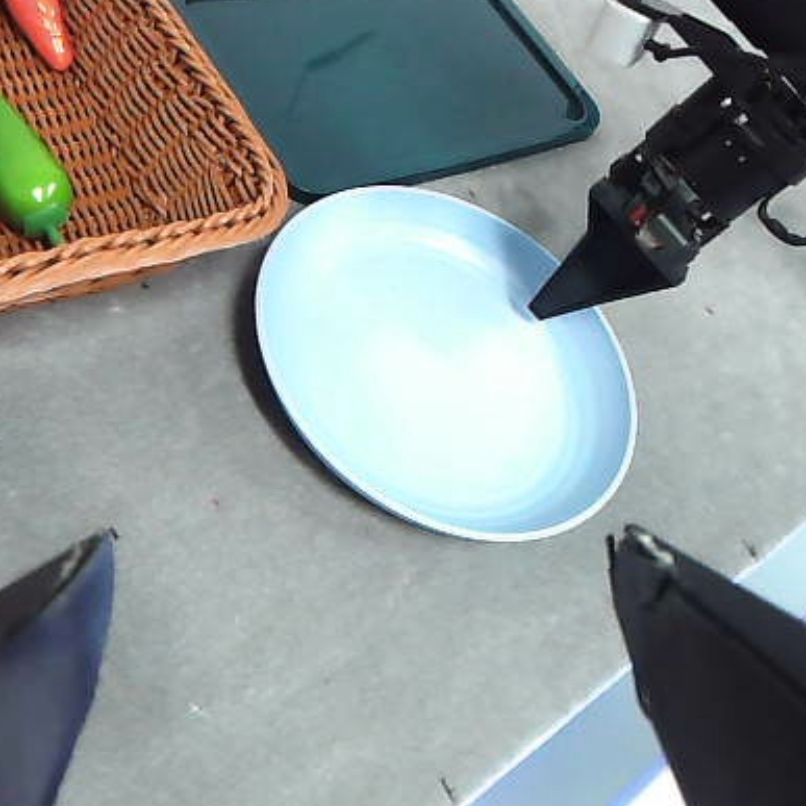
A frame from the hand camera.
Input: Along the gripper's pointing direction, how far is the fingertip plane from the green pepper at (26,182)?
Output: around 0.266m
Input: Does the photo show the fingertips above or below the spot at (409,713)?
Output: above
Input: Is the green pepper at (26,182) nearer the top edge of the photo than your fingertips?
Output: yes
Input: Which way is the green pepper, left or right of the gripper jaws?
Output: left
